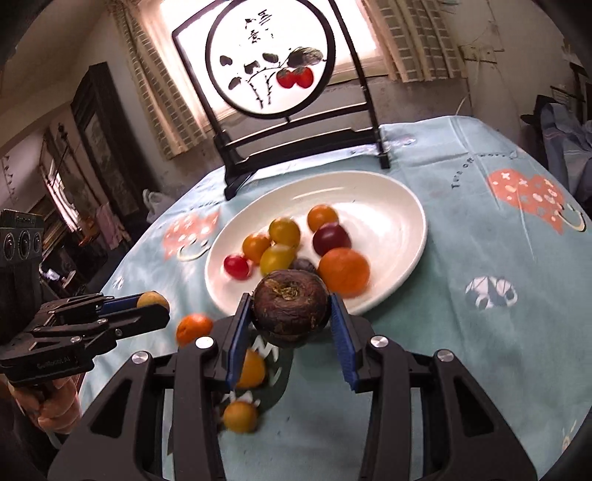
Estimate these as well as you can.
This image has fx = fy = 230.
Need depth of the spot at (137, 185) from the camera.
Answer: around 131.3cm
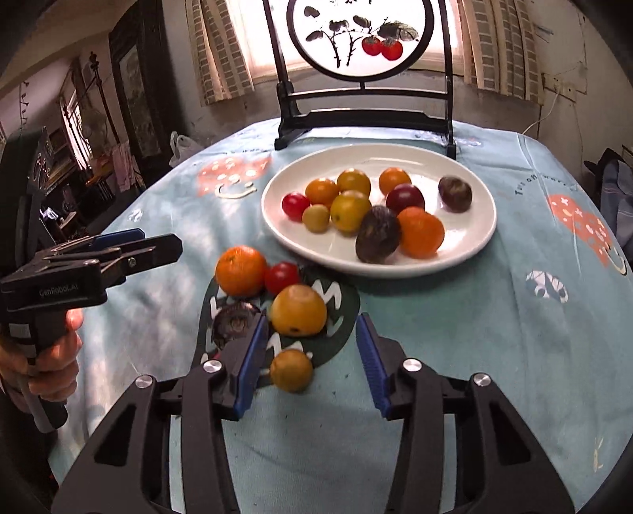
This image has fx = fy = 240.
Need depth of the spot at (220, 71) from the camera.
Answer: around 88.7cm
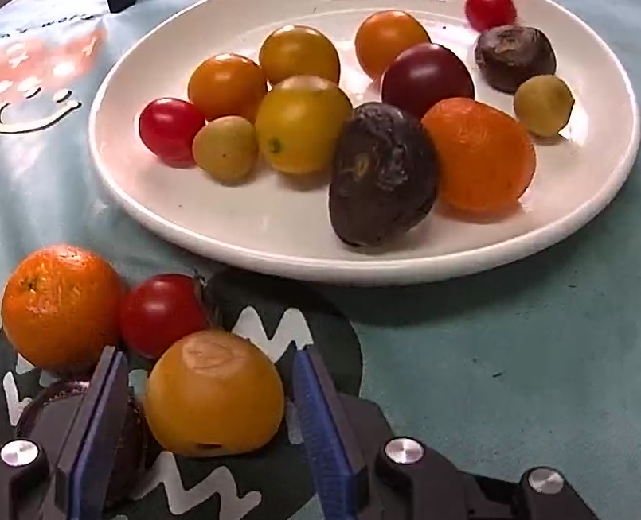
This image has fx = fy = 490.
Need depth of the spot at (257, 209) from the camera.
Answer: around 19.0cm
